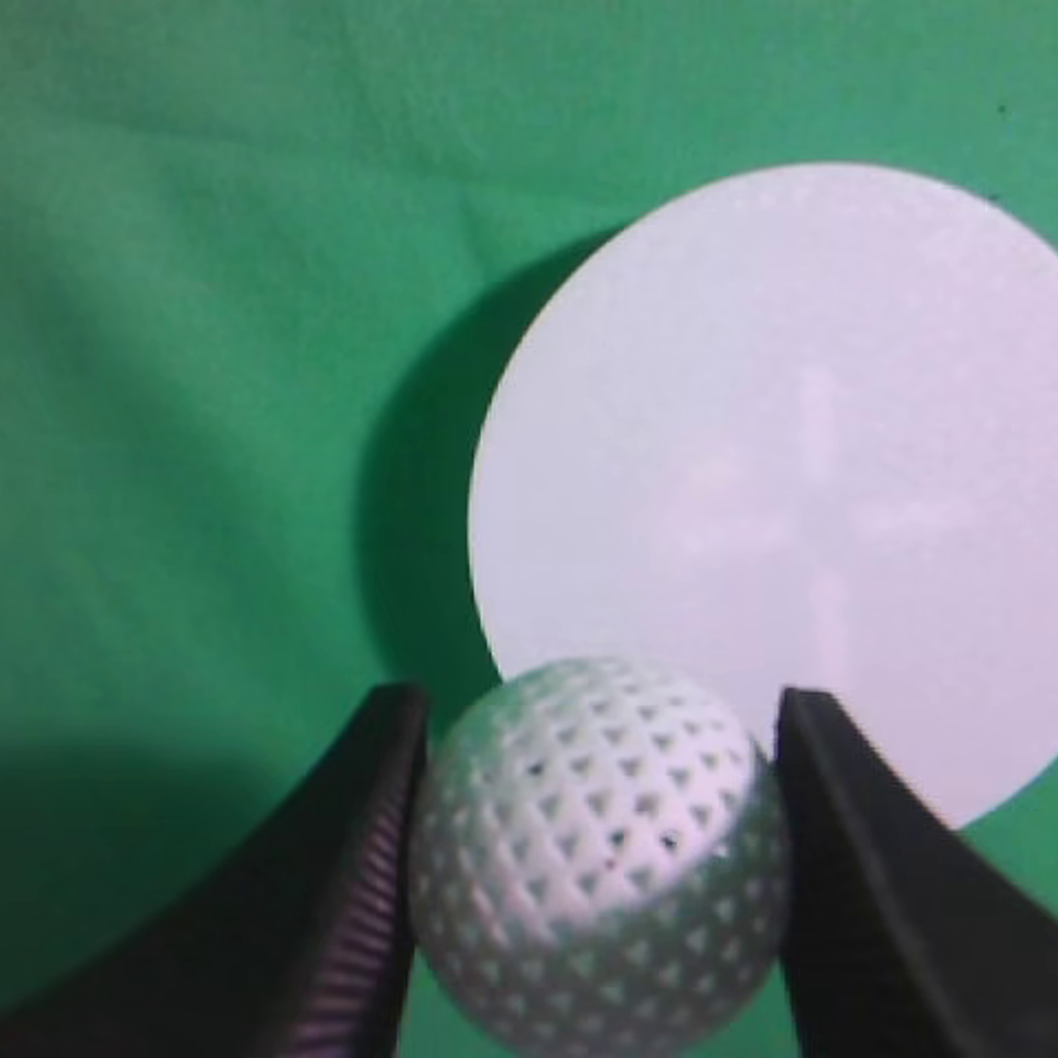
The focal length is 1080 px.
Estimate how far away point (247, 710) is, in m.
0.20
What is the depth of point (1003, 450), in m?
0.18
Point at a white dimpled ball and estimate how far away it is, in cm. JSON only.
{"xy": [602, 854], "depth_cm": 9.3}
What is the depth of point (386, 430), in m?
0.20
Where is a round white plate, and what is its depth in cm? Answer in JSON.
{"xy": [821, 477], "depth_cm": 18.4}
